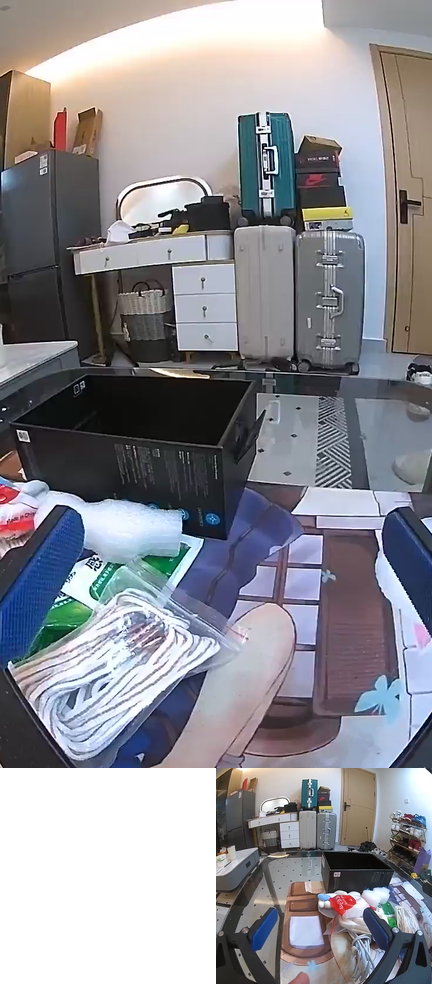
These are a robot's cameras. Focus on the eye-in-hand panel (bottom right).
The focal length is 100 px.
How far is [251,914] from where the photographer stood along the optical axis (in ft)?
0.633

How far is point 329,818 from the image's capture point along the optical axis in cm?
154.1

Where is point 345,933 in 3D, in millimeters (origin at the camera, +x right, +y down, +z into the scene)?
(38, 100, 156)

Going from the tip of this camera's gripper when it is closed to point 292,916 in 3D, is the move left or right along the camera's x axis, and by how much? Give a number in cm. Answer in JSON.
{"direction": "left", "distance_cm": 5.7}

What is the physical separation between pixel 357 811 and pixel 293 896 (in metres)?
2.445

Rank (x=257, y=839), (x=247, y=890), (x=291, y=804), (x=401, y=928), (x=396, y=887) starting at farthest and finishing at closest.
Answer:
(x=257, y=839)
(x=291, y=804)
(x=396, y=887)
(x=247, y=890)
(x=401, y=928)

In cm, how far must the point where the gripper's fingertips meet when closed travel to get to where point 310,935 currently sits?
6.8

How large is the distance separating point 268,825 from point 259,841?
39.9 cm

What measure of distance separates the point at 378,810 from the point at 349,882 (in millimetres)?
2693

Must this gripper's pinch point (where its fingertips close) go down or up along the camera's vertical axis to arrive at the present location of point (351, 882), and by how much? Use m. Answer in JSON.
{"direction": "up", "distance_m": 0.025}

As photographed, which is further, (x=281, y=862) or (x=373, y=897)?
(x=281, y=862)

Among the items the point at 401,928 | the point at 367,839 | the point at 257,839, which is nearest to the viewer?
the point at 401,928

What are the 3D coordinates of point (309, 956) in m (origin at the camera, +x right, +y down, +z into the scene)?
(-0.021, 0.121, 0.117)

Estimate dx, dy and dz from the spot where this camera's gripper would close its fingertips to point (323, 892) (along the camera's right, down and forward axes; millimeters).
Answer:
(4, 3, 121)

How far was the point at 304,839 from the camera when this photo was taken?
5.606 ft

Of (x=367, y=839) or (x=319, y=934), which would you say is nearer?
(x=319, y=934)

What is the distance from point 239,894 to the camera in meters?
0.218

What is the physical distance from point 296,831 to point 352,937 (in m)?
1.793

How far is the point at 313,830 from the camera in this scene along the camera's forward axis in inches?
64.49

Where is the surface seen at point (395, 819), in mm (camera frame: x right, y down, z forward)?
(1232, -973, 1227)

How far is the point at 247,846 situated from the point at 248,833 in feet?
0.862

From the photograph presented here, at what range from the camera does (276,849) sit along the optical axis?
69.96 inches

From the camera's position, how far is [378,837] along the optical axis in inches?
83.15

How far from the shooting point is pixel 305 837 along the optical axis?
66.41 inches

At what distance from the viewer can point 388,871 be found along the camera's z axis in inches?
8.59

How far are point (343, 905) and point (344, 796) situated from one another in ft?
7.946

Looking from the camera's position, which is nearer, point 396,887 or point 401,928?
point 401,928
